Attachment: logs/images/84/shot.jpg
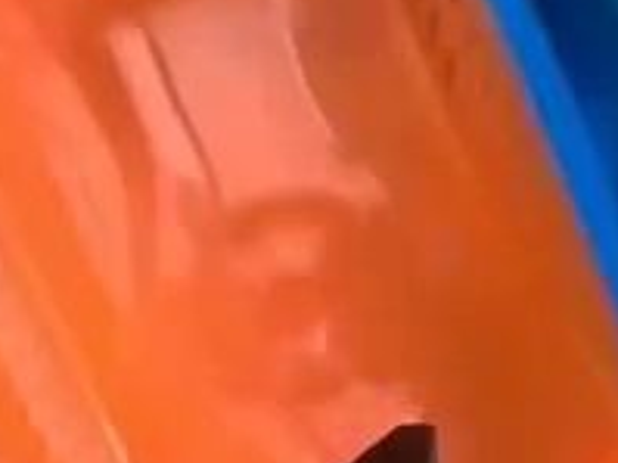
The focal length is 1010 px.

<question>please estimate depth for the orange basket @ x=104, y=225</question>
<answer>0.204 meters</answer>
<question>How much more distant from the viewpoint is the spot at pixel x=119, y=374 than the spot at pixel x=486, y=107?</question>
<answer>0.049 meters</answer>
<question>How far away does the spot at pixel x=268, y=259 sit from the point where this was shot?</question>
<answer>0.200 meters</answer>
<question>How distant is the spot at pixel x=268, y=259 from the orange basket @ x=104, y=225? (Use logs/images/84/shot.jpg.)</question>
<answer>0.032 meters</answer>
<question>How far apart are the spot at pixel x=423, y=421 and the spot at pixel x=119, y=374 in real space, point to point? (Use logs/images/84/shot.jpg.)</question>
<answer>0.060 meters</answer>
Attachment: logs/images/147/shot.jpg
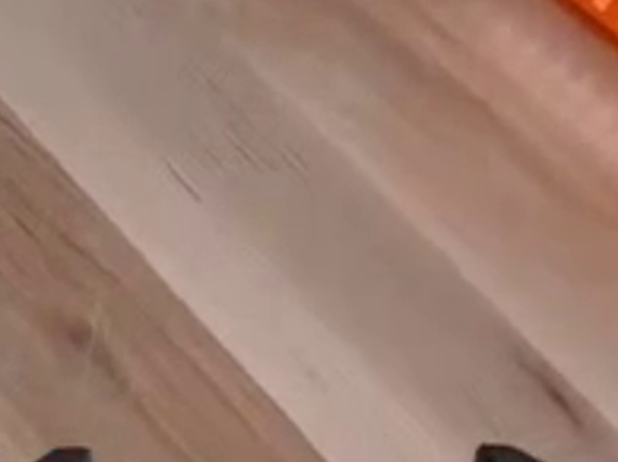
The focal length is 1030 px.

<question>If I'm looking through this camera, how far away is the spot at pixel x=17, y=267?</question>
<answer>0.177 meters</answer>
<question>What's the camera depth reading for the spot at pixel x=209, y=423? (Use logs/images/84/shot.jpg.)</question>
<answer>0.205 meters</answer>
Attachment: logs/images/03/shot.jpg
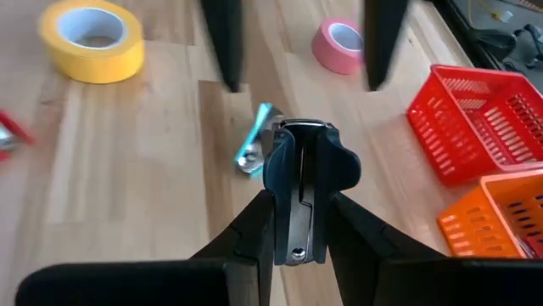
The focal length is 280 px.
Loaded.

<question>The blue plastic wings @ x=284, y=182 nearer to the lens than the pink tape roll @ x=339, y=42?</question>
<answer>yes</answer>
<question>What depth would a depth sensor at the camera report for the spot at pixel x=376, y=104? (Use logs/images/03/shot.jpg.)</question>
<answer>0.295 meters</answer>
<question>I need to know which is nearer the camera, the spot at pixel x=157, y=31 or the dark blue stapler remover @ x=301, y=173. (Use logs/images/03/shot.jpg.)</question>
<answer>the dark blue stapler remover @ x=301, y=173</answer>
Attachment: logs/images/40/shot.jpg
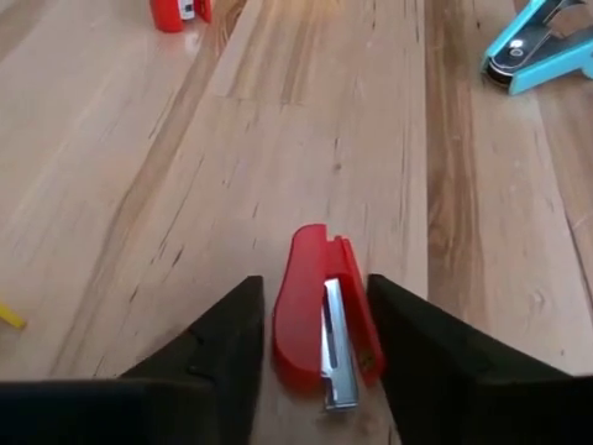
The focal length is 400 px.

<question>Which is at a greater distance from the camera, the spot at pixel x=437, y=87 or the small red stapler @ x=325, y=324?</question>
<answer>the spot at pixel x=437, y=87</answer>
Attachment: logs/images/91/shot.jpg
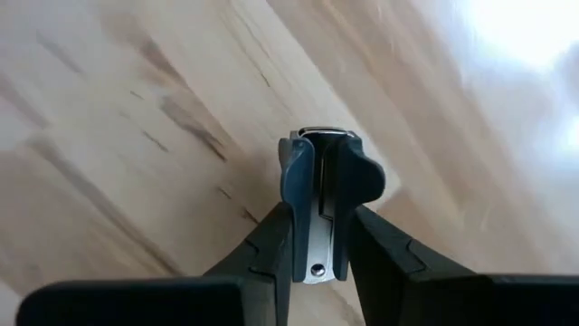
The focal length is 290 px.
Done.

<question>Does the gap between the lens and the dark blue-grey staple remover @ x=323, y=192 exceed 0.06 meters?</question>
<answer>yes</answer>
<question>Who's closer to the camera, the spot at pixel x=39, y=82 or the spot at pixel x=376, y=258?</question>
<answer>the spot at pixel x=376, y=258</answer>
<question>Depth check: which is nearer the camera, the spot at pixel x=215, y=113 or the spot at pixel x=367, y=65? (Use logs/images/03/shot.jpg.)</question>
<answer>the spot at pixel x=367, y=65</answer>
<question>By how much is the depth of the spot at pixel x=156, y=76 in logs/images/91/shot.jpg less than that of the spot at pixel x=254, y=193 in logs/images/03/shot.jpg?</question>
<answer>0.095 meters</answer>
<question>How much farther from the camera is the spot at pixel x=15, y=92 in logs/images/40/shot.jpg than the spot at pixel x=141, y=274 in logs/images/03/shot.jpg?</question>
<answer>0.105 meters</answer>
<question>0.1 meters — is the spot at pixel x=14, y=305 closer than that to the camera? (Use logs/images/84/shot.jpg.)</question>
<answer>no</answer>
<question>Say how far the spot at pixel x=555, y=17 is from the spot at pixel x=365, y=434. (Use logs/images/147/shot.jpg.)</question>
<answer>0.105 meters</answer>
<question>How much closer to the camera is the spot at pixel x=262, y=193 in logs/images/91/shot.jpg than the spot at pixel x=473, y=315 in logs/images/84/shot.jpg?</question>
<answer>0.085 meters</answer>
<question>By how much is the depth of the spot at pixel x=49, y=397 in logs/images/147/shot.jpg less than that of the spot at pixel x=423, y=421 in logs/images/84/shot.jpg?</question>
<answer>0.033 meters</answer>
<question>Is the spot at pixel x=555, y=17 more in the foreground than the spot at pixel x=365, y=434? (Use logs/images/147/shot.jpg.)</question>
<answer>no</answer>
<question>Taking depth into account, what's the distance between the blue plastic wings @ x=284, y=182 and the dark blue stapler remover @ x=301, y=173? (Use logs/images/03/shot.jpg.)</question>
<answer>0.007 meters</answer>
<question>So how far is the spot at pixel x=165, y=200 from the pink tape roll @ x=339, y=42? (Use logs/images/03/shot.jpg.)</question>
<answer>0.240 meters</answer>
